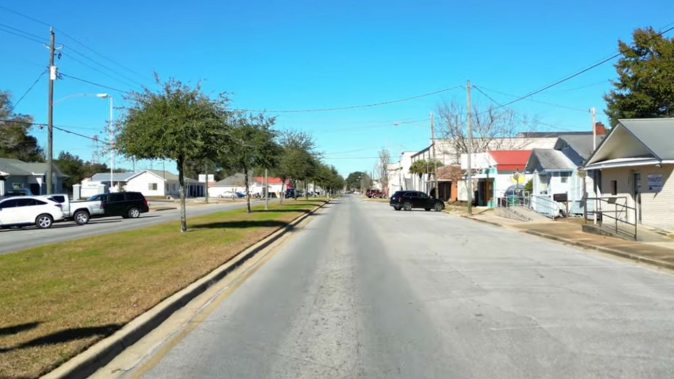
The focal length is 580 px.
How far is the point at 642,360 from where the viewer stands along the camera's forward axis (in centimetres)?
589

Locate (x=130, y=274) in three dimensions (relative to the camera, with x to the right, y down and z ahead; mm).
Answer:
(-3865, 1581, 10773)

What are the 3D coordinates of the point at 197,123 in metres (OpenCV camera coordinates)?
(-4.80, -2.28, 19.77)

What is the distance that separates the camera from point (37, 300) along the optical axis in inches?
322

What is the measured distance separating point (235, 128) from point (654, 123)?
57.5 feet

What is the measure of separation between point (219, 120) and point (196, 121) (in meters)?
1.09

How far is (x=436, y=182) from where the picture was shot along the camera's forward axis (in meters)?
57.9

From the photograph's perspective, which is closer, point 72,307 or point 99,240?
point 72,307

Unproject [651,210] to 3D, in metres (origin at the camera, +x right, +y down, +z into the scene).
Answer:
(11.98, 0.81, 21.94)

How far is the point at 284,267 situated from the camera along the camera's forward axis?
13.1 metres

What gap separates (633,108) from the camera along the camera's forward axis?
36.2 metres

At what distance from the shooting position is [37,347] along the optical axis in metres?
5.80

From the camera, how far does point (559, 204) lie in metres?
32.4

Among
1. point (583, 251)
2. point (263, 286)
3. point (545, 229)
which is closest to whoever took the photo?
point (263, 286)

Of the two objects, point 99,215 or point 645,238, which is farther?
point 99,215

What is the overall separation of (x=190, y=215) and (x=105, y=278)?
2689 cm

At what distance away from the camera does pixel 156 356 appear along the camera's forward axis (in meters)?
6.14

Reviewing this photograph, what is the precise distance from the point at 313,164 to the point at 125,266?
48592 mm

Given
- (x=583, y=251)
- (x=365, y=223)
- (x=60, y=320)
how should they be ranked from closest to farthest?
(x=60, y=320)
(x=583, y=251)
(x=365, y=223)

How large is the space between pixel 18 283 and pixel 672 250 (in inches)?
613

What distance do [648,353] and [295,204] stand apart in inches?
1923

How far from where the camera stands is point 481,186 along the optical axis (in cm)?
5350
